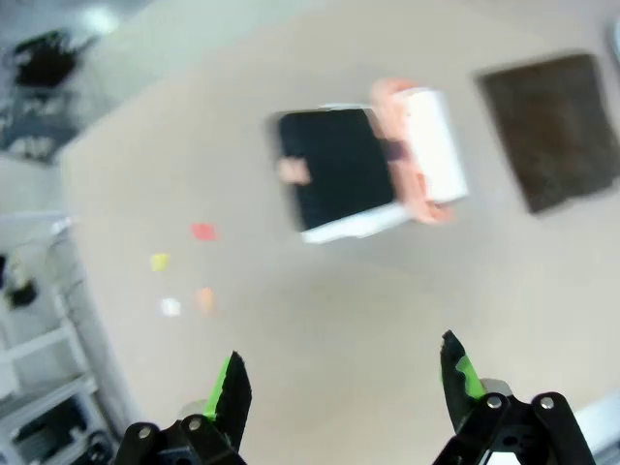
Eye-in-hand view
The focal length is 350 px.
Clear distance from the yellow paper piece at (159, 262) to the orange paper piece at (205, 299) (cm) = 5.3
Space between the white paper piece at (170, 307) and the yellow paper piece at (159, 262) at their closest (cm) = 3.6
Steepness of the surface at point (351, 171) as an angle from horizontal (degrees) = 45
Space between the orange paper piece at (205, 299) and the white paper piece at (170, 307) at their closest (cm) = 2.8
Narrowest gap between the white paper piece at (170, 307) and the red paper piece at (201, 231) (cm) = 8.6
